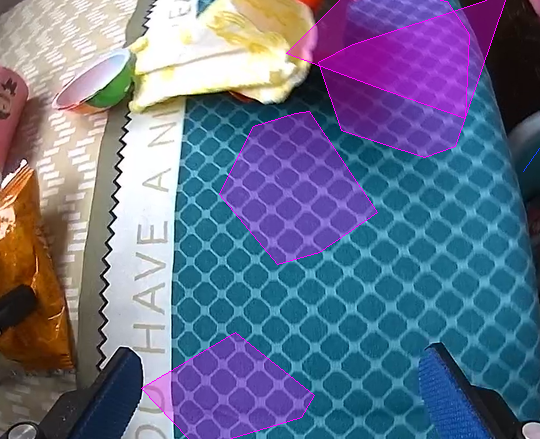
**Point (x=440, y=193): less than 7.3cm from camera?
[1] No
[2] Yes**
[1]

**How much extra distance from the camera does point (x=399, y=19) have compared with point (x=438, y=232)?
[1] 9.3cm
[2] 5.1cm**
[2]

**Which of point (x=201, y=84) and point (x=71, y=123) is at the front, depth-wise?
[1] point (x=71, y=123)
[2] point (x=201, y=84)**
[2]

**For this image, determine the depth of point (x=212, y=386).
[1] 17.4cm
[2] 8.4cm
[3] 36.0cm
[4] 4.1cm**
[1]

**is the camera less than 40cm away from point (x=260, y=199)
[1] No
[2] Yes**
[2]

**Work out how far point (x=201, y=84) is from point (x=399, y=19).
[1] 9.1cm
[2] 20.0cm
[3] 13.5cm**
[3]

